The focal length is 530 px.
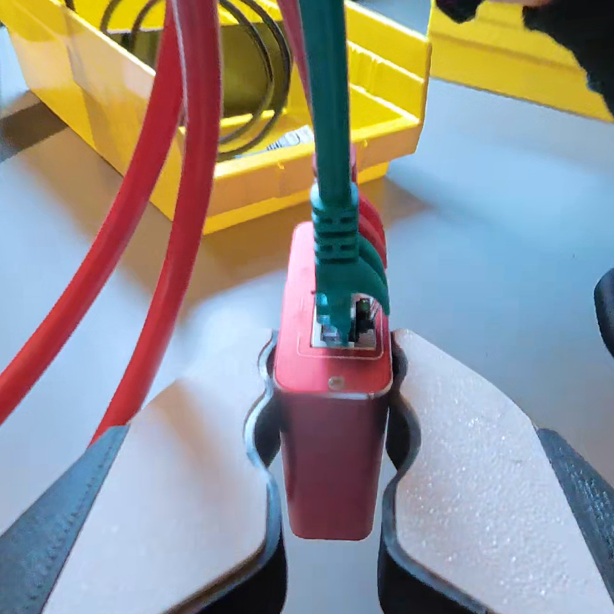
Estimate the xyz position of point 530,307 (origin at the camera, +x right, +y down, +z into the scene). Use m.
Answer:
(0.150, 0.003, 0.349)

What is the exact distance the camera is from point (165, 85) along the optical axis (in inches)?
4.08

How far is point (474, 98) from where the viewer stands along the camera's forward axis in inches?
25.04

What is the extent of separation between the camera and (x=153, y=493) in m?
0.079

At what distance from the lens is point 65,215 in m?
0.371

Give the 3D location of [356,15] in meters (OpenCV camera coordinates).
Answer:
(0.041, -0.220, 0.444)

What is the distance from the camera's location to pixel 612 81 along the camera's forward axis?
319 millimetres

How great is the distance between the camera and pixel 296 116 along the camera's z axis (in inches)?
20.53

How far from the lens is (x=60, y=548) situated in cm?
7.0

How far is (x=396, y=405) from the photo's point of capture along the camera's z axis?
9.9 cm

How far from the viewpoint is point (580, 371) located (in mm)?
308
